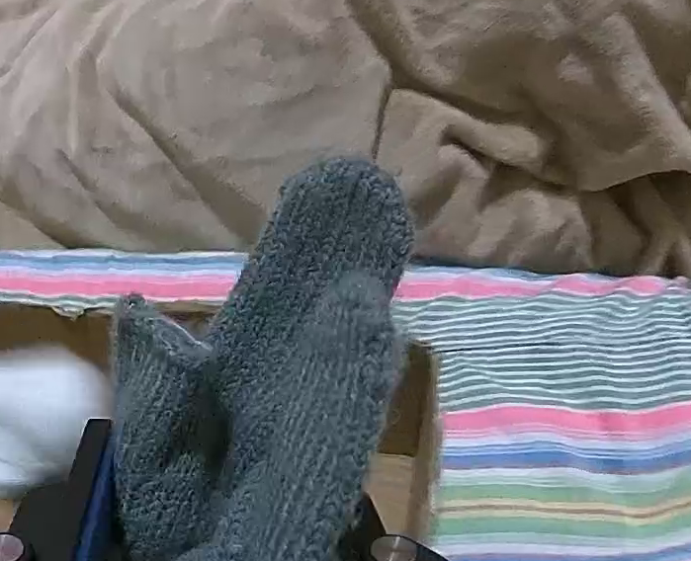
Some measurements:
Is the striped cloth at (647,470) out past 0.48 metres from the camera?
No
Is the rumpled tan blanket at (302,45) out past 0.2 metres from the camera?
Yes
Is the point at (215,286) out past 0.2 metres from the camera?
Yes
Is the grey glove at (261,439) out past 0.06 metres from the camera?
Yes
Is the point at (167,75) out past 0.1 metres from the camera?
Yes
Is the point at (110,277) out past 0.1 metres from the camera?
Yes
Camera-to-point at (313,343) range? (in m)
0.093 metres
